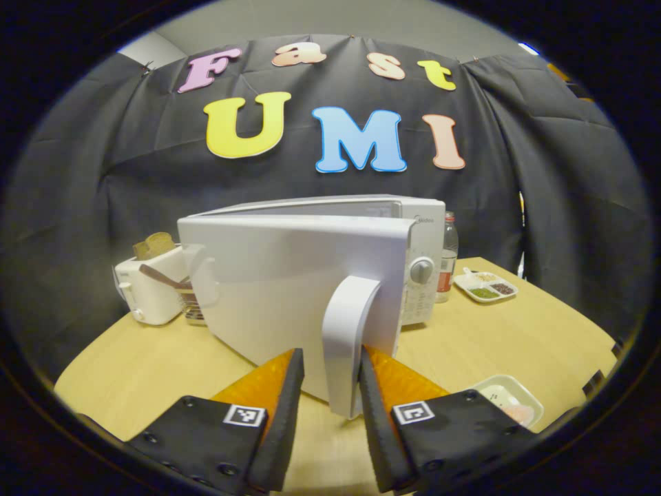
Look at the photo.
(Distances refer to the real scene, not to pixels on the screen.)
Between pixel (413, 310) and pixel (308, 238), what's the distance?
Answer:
About 32.9 centimeters
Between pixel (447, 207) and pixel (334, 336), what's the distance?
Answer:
About 91.9 centimeters
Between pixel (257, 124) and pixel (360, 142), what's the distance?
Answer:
About 40.7 centimeters
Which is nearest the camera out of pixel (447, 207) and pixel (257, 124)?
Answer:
Pixel (257, 124)
